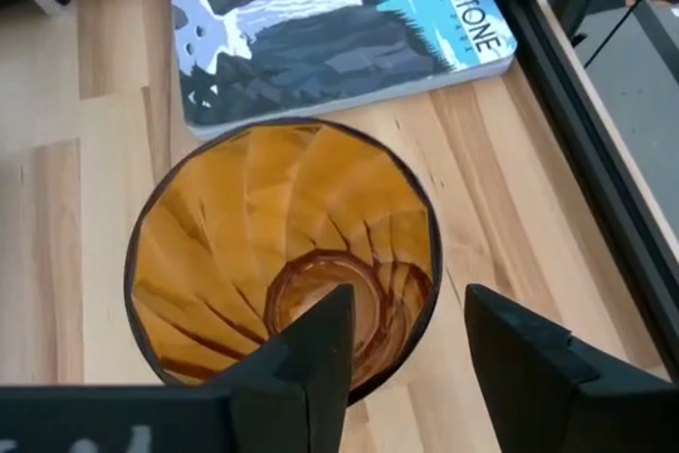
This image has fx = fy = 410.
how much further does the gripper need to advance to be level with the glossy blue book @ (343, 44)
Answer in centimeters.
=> 20.1
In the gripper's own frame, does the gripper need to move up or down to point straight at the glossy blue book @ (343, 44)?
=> up
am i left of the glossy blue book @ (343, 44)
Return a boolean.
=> False
